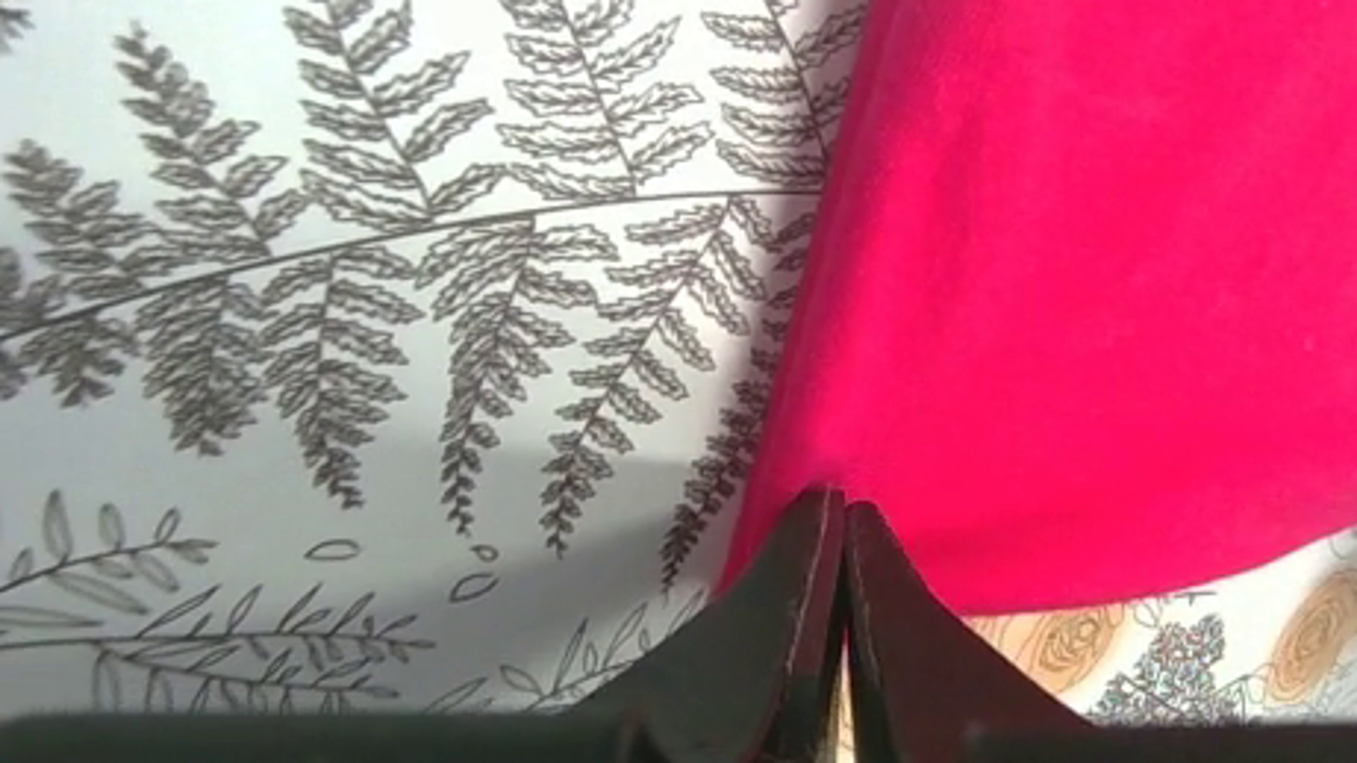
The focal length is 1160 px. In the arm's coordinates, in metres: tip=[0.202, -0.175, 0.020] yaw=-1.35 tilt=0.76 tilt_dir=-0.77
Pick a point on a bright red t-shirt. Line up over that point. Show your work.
Bright red t-shirt: at (1284, 107)
Going straight down, the gripper lands at: (809, 506)
Offset right in the image ≈ 0.088 m
Offset up in the image ≈ 0.040 m
Image right, in the arm's axes = (cos(yaw), sin(yaw)) = (cos(-1.35), sin(-1.35)) = (0.219, -0.976)
Image up, in the arm's axes = (-sin(yaw), cos(yaw)) = (0.976, 0.219)
Move = offset right × image right + offset up × image up = 0.088 × (0.219, -0.976) + 0.040 × (0.976, 0.219) = (0.058, -0.077) m
Goal = tip + move = (0.202, -0.175) + (0.058, -0.077) = (0.260, -0.252) m
Length of the move = √(0.058² + (-0.077)²) = 0.096 m
Lined up before moving (within 0.02 m)? 0.096 ≥ 0.02, so no
